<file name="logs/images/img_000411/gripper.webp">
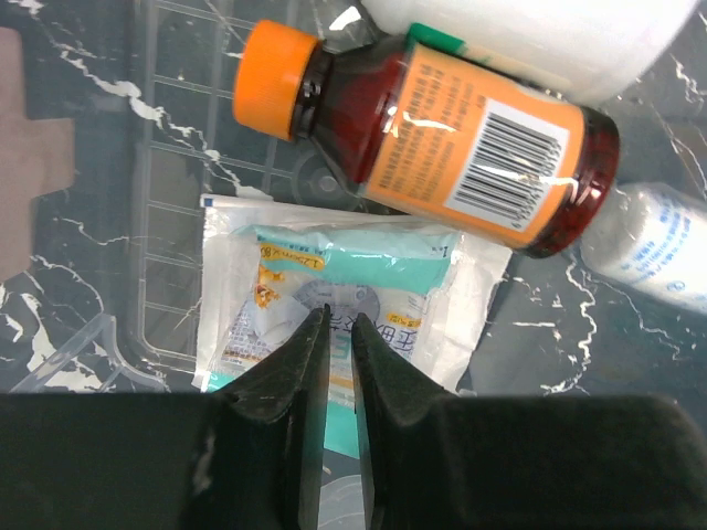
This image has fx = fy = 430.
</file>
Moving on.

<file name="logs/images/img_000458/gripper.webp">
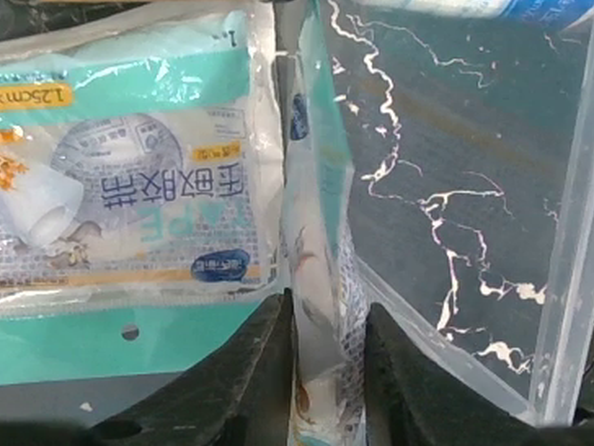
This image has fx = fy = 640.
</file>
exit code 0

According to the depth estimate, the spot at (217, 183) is 16.7 centimetres from the camera.
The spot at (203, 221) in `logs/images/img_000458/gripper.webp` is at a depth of 17.1 centimetres.
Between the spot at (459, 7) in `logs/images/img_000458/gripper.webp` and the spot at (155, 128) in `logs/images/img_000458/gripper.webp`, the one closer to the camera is the spot at (155, 128) in `logs/images/img_000458/gripper.webp`.
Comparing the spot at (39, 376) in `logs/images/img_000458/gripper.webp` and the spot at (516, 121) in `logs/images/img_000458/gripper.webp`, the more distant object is the spot at (516, 121) in `logs/images/img_000458/gripper.webp`.
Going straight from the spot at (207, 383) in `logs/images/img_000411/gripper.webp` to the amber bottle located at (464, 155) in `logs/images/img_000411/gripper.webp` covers 13.8 centimetres.
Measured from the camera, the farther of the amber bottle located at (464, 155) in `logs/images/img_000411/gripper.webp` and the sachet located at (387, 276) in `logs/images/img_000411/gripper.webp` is the sachet.
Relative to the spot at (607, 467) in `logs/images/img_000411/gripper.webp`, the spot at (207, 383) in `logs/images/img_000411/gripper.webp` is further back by 15.1 centimetres.
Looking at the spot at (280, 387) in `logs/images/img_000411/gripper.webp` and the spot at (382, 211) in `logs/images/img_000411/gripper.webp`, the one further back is the spot at (382, 211) in `logs/images/img_000411/gripper.webp`.
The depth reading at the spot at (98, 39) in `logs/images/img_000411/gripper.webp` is 14.1 centimetres.
